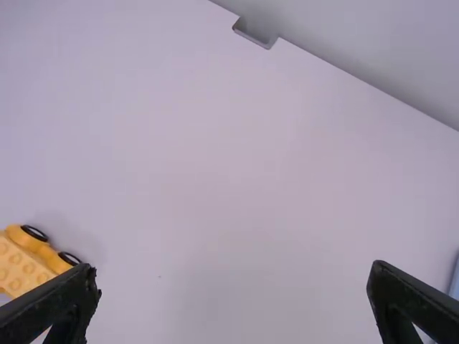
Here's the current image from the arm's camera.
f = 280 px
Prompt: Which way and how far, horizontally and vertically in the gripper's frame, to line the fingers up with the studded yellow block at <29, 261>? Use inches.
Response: You'd move 7.2in left and 4.3in down.

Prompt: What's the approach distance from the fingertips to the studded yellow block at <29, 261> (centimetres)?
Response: Around 12.3cm to go.

